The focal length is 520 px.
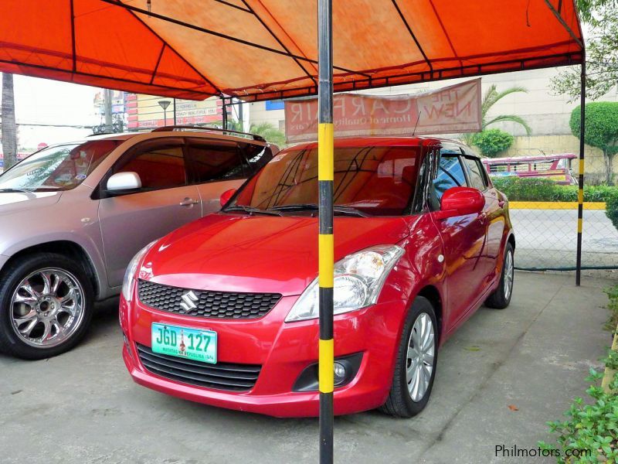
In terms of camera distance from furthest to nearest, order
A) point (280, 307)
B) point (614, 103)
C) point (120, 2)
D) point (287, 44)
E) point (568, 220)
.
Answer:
1. point (614, 103)
2. point (568, 220)
3. point (287, 44)
4. point (120, 2)
5. point (280, 307)

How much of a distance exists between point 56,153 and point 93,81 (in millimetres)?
2834

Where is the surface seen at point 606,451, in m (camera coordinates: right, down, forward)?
(0.94, 0.69, 1.66)

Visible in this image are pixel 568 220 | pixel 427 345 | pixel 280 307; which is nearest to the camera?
pixel 280 307

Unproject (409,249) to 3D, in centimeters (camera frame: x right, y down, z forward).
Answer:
(55, 10, 288)

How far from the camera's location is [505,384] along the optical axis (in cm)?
338

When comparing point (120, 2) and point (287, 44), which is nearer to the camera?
point (120, 2)

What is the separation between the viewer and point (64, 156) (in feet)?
15.4

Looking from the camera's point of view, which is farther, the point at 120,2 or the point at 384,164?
the point at 120,2

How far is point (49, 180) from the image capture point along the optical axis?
14.4ft

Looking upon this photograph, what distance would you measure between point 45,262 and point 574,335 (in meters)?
4.22

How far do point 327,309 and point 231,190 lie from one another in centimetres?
273

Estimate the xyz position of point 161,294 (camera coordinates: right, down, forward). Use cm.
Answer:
(-78, 33, 279)

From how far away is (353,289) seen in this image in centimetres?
253

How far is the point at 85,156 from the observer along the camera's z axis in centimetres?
463

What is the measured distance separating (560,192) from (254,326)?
19.6m

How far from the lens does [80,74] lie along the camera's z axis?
689 cm

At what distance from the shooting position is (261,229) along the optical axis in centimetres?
322

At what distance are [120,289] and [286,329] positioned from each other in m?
2.42

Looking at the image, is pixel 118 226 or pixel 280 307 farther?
pixel 118 226

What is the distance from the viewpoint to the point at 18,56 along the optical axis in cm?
607

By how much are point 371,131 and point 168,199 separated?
4122 mm

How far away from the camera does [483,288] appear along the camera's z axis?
4.20 m
